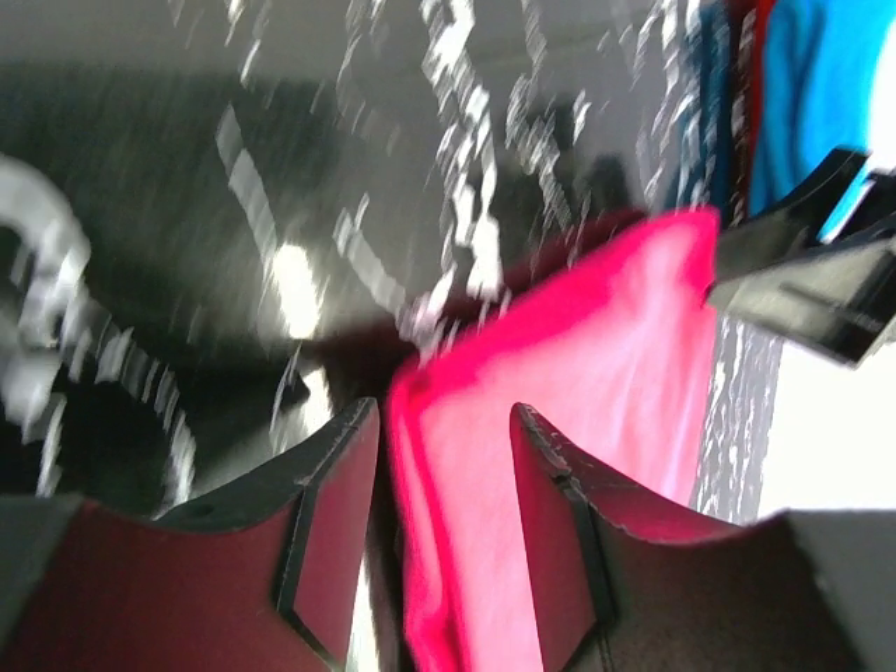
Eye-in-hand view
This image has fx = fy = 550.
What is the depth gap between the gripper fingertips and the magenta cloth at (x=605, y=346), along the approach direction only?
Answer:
66 millimeters
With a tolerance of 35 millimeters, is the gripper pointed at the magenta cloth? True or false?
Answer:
False
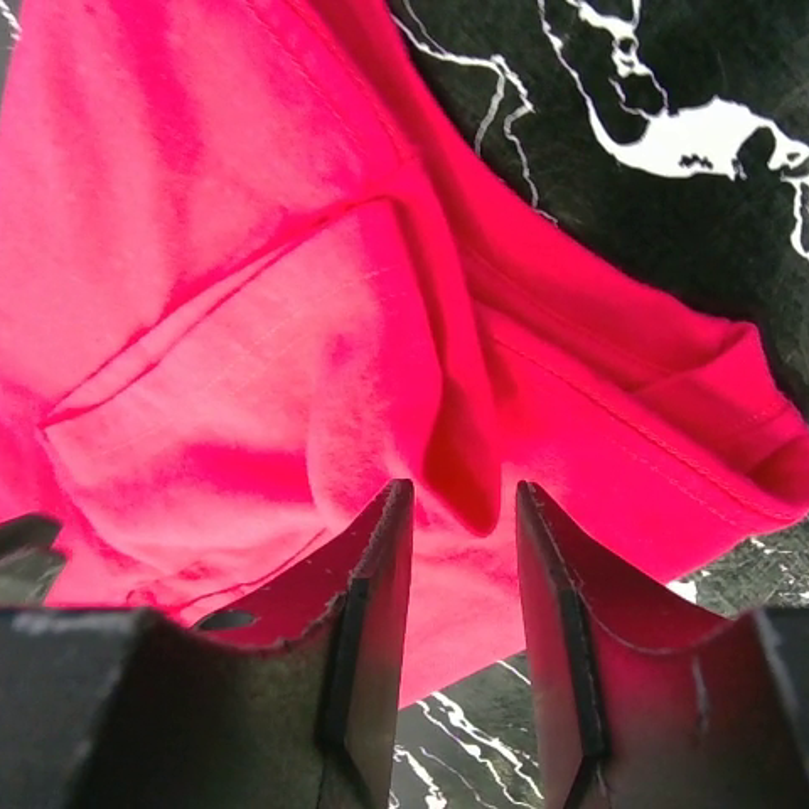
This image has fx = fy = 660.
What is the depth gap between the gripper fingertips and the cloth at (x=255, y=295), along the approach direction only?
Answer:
55 millimeters
